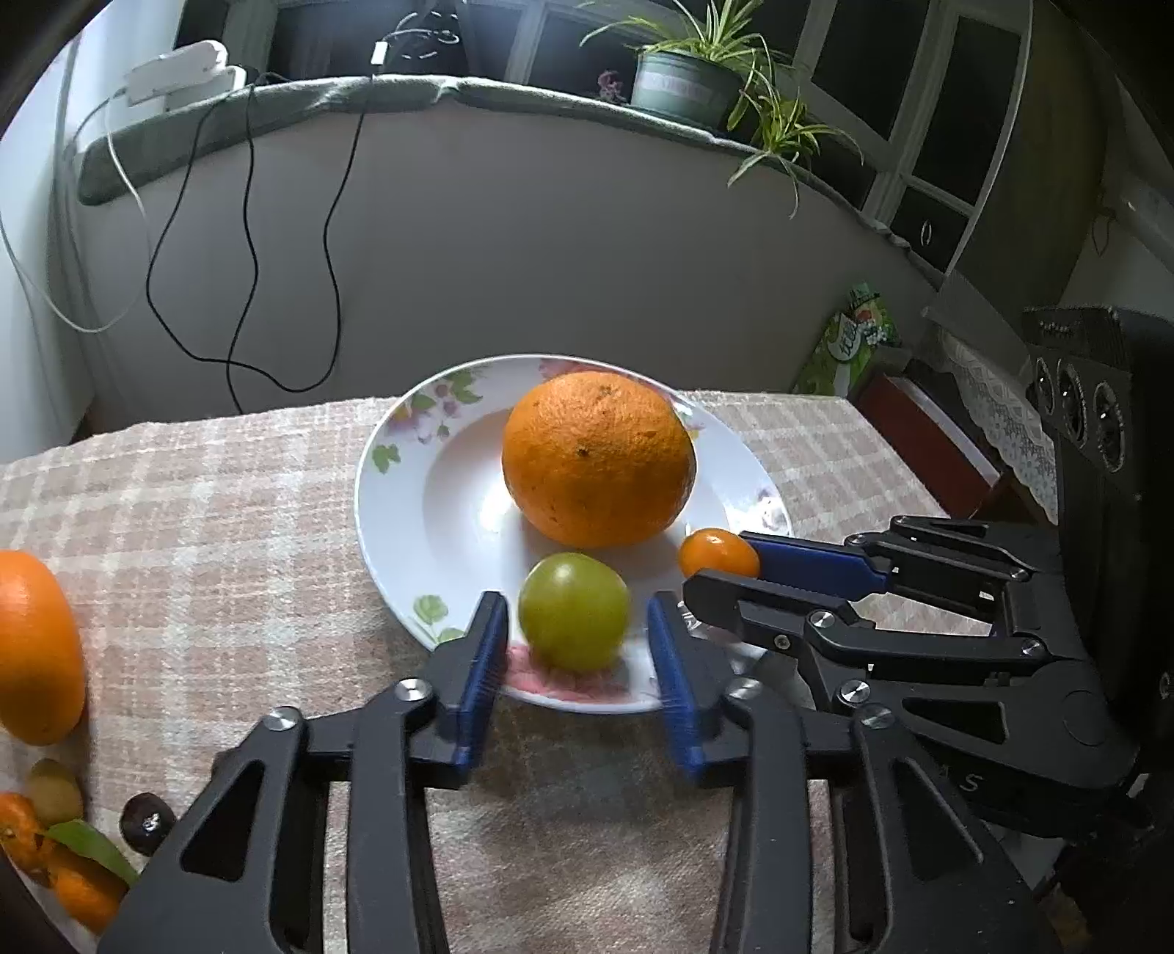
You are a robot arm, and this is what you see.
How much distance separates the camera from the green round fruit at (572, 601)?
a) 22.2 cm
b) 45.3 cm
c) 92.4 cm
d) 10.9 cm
d) 10.9 cm
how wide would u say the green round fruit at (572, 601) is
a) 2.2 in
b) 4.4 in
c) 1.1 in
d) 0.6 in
c) 1.1 in
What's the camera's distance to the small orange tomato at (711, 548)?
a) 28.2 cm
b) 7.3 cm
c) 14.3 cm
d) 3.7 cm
c) 14.3 cm
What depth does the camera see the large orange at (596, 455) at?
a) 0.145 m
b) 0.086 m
a) 0.145 m
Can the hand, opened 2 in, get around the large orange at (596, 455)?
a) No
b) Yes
a) No
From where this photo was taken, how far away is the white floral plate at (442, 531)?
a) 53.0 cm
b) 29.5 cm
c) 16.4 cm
c) 16.4 cm
